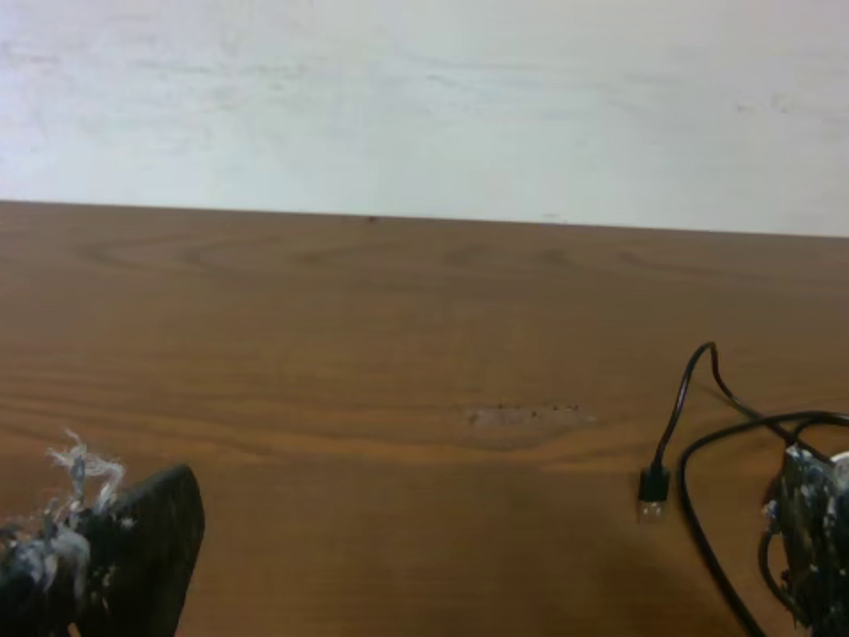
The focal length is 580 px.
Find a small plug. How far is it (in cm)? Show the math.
Location: (653, 476)
Edge pixels: (654, 464), (654, 521)
Size in the image = 521 - 464 = 57 px
Actual size ≈ 3.1 cm
Depth = focal length × actual size / size in the image = 580 × 3.1 / 57 = 31.5 cm
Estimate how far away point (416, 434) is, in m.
0.34
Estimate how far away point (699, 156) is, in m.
0.58
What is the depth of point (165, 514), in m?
0.08
